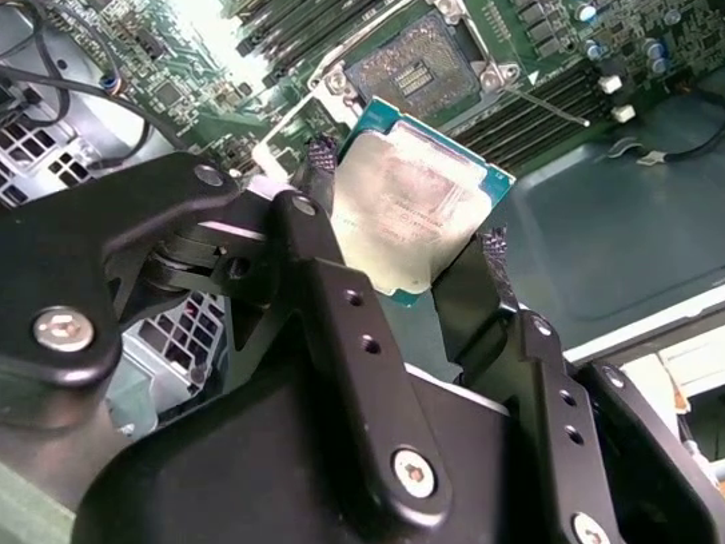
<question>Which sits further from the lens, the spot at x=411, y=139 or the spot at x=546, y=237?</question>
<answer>The spot at x=546, y=237</answer>
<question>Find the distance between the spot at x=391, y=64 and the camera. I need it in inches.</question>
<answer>11.2 inches</answer>
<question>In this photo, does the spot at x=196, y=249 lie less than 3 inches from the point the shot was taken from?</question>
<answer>No</answer>
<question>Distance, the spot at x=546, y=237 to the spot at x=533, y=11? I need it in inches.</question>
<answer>4.6 inches</answer>
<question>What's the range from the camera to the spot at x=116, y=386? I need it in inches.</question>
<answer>13.0 inches</answer>
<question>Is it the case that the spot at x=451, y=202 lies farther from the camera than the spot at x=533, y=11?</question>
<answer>No</answer>
